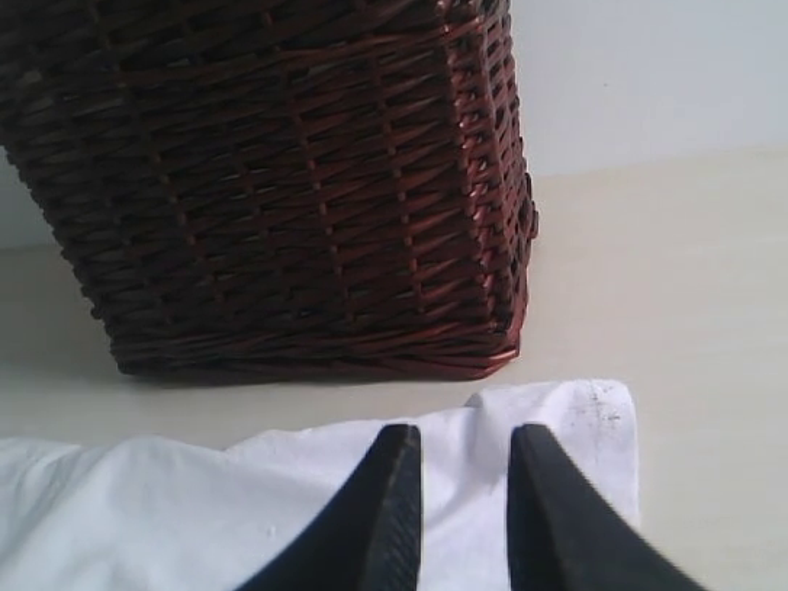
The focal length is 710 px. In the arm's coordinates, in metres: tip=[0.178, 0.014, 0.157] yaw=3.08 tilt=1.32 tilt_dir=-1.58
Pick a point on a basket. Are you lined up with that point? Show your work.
Basket: pixel (266, 148)
Going straight down, the gripper lands: below the picture
Error right in the picture ≈ -0.111 m
Error up in the picture ≈ 0.261 m
Picture right, in the arm's axes = (cos(yaw), sin(yaw)) = (cos(3.08), sin(3.08)) = (-0.998, 0.062)
Picture up, in the arm's axes = (-sin(yaw), cos(yaw)) = (-0.062, -0.998)
Move = error right × picture right + error up × picture up = -0.111 × (-0.998, 0.062) + 0.261 × (-0.062, -0.998) = (0.095, -0.267) m
Goal = tip + move = (0.178, 0.014) + (0.095, -0.267) = (0.273, -0.253) m
Distance to move = √(0.095² + (-0.267)²) = 0.283 m
Lined up (within 0.02 m)? 0.283 ≥ 0.02, so no
